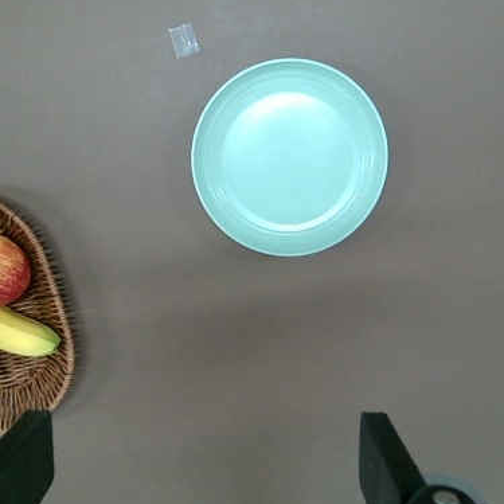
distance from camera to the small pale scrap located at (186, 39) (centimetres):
52.4
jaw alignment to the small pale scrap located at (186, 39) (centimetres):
4.5 left, then 21.8 up
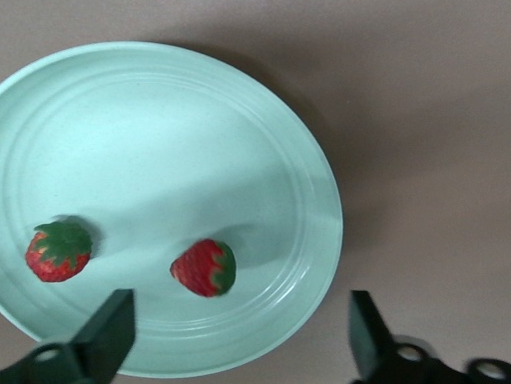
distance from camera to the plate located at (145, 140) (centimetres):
20.1
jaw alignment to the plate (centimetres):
5.3 left, then 6.6 up
